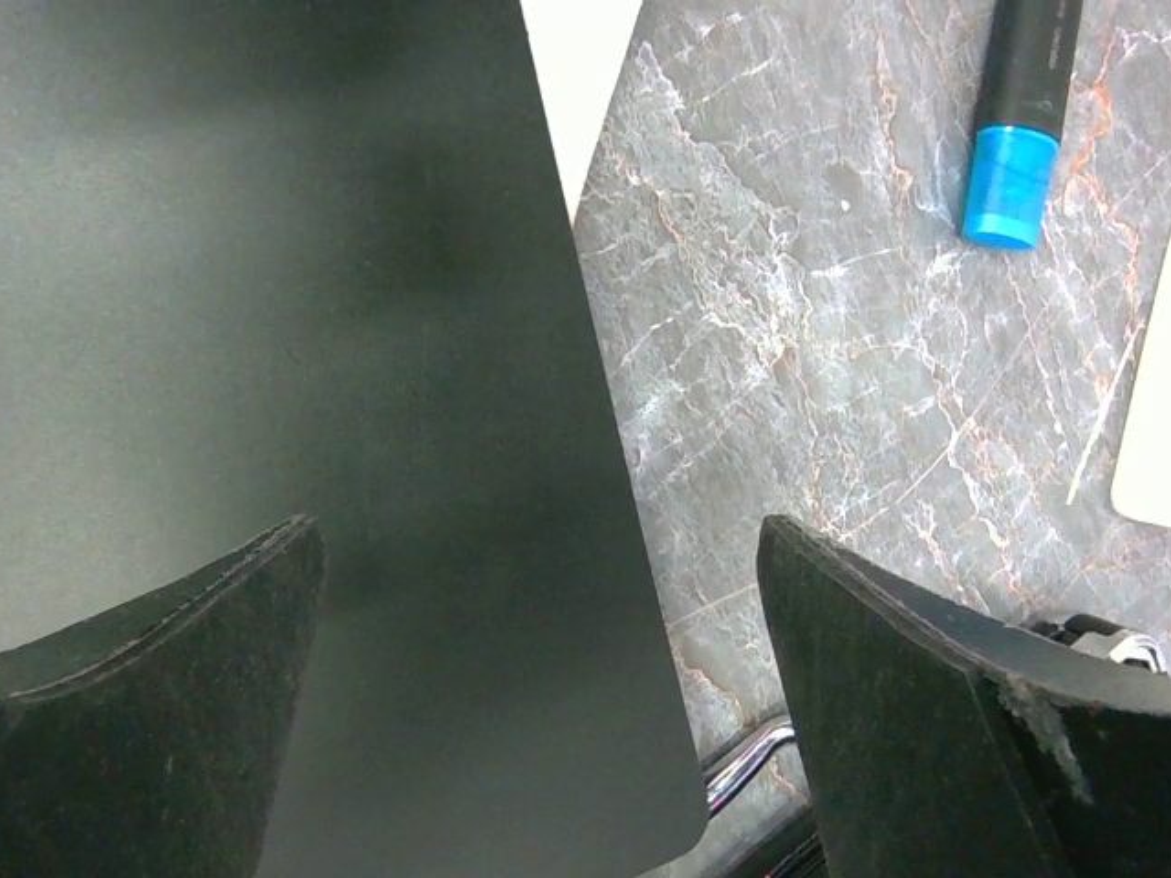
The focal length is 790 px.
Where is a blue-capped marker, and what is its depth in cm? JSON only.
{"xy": [1023, 90], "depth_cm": 23.4}
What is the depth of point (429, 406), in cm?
20.4
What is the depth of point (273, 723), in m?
0.122
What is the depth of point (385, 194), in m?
0.195
